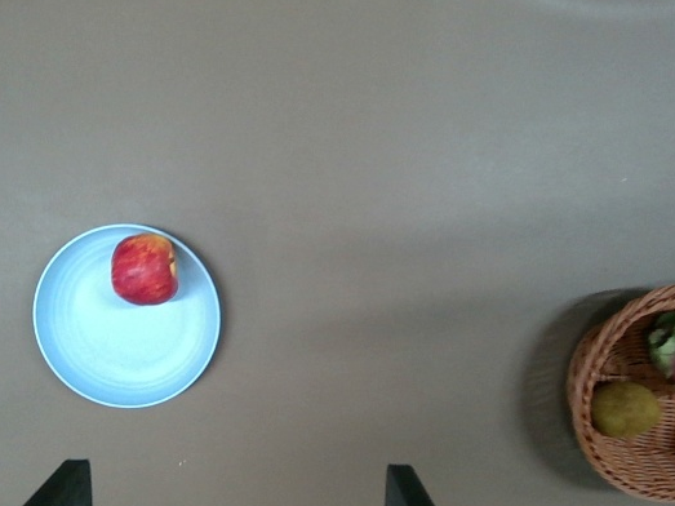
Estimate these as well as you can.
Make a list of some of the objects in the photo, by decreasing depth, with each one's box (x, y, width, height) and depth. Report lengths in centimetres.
blue plate: [34, 225, 187, 183]; 55.6 cm
green kiwi fruit: [591, 382, 70, 56]; 53.2 cm
red apple: [111, 232, 67, 74]; 49.9 cm

